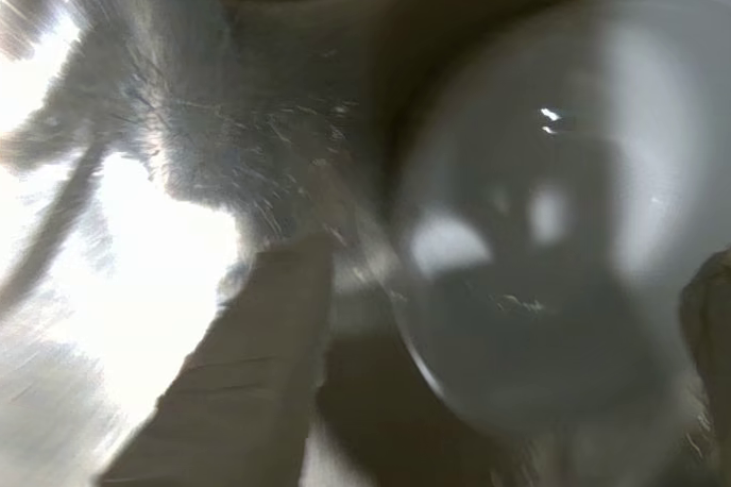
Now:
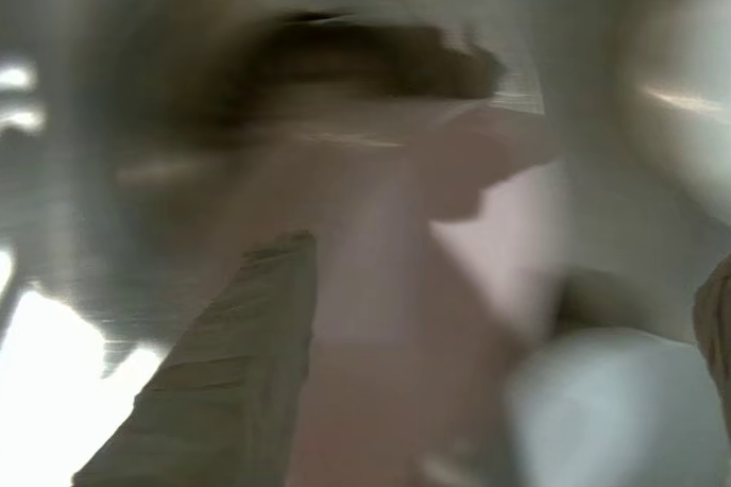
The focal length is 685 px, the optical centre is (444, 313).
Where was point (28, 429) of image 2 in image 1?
out of view
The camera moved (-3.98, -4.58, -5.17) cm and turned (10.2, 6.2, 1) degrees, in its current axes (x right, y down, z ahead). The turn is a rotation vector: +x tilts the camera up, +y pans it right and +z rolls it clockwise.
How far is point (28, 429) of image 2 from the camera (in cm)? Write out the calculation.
In image 1: out of view, so can't triangulate
Depth by eye ≈ 20.2 cm
